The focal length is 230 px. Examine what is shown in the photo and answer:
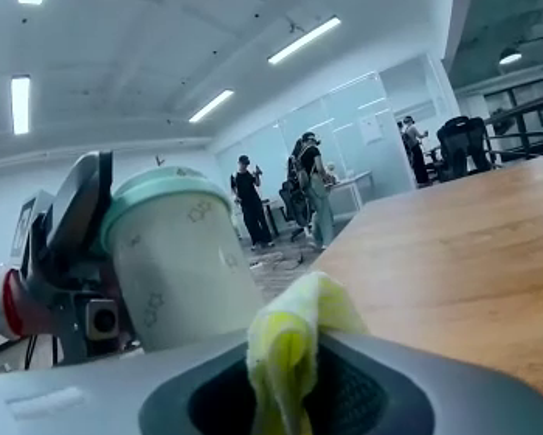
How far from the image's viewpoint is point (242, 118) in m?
4.941

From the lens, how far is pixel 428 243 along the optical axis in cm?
34.9

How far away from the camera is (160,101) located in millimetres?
4542

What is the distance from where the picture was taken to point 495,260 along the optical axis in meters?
0.218

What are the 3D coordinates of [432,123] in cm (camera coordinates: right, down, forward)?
(316.9, -186.8, 382.5)

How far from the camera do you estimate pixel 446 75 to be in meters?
2.697

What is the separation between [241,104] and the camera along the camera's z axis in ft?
15.889

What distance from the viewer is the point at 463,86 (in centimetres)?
405.3

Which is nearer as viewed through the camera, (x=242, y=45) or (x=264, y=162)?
(x=242, y=45)

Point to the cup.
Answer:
(177,264)

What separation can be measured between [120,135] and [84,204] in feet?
16.429

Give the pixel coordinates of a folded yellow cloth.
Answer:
[286,379]

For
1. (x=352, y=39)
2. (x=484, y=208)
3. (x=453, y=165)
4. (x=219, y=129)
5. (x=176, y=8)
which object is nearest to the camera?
(x=484, y=208)

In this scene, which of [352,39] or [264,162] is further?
[264,162]

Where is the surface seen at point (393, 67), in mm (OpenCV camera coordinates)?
(1960, -2466, 3116)

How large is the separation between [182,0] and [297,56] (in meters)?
2.290

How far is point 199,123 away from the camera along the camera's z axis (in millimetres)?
5282

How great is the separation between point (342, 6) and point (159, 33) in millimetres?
2928

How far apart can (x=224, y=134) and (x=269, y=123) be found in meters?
1.281
